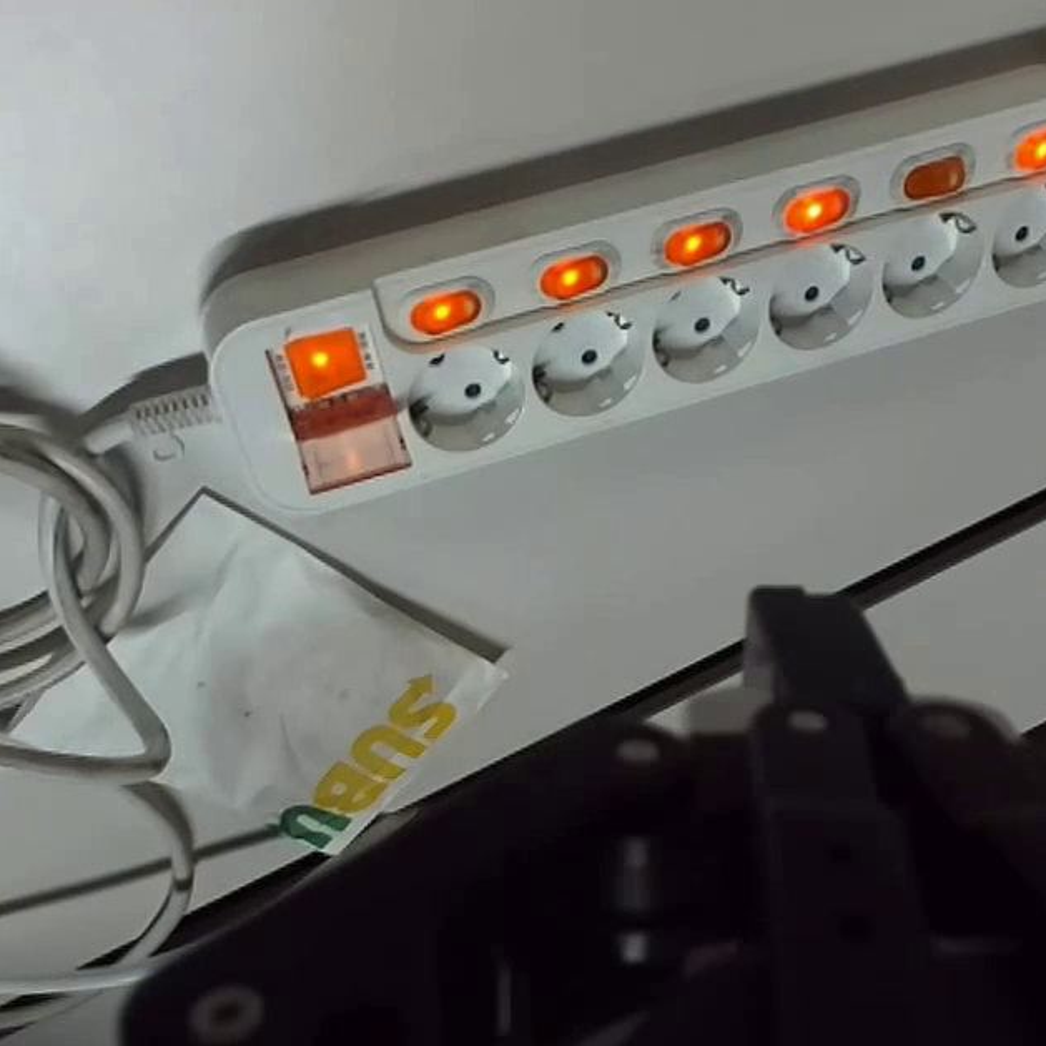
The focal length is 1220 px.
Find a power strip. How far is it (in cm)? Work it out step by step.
Pixel: (446, 345)
Edge pixels: (643, 169), (703, 399)
Size in the image = sqrt((703 - 643)^2 + (399 - 169)^2) = 238 px
Real size: about 8.0 cm
Distance = focal length * real size / size in the image = 1220 * 8.0 / 238 = 41.0 cm
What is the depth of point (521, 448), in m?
0.413
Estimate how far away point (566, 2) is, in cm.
36.9
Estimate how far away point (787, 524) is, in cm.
52.8
